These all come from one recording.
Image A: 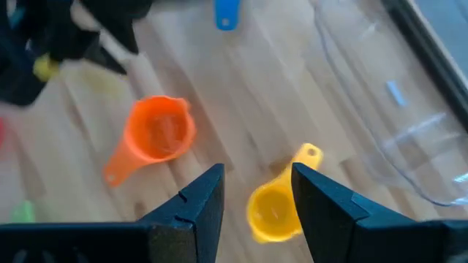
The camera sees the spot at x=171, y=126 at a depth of thirty-six centimetres.
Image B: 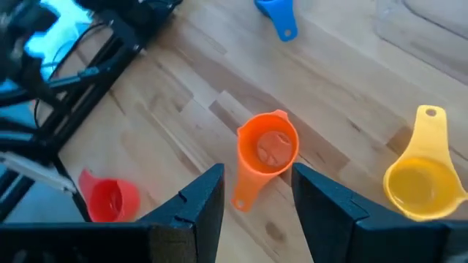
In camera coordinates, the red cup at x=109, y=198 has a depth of forty-two centimetres.
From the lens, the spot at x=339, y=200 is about seven centimetres away.
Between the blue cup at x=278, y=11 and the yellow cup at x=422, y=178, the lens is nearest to the yellow cup.
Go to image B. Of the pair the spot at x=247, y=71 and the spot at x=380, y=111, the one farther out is the spot at x=247, y=71.
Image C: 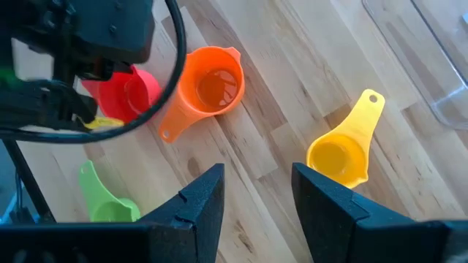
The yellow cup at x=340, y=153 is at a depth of thirty-two centimetres.
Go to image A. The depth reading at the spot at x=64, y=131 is thirty-six centimetres.
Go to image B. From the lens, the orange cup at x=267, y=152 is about thirty-seven centimetres away.
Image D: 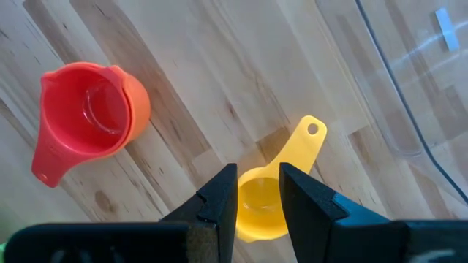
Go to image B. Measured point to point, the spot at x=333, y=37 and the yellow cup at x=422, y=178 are twenty-four centimetres apart.
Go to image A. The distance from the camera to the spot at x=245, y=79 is thirty-six centimetres.
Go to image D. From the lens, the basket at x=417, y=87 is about twenty-four centimetres away.
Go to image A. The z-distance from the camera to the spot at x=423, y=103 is thirty-four centimetres.
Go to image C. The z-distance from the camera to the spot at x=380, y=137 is thirty-two centimetres.
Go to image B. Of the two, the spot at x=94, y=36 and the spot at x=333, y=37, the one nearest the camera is the spot at x=333, y=37.
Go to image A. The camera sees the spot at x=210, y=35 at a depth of thirty-seven centimetres.
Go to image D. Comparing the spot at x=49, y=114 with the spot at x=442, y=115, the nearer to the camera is the spot at x=49, y=114.
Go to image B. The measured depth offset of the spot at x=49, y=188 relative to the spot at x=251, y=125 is eighteen centimetres.
